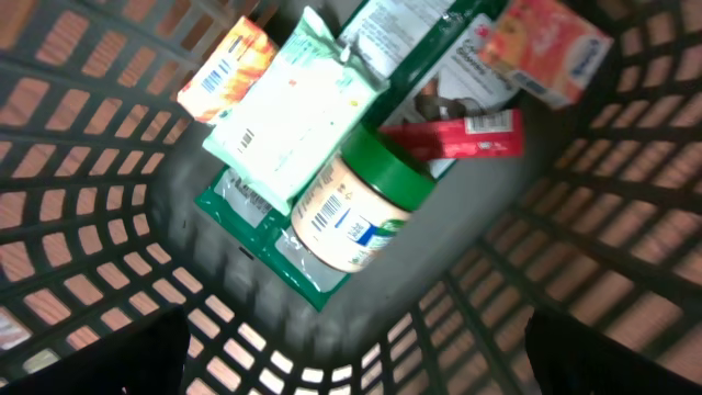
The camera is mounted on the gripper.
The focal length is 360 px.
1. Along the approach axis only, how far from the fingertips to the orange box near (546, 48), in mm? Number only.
192
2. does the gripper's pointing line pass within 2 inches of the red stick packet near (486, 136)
No
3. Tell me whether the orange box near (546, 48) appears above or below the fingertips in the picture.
Above
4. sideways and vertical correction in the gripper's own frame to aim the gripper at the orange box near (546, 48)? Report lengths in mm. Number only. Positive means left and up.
[-133, 57]
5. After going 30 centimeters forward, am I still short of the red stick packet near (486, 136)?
No
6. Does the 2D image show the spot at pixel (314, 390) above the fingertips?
No
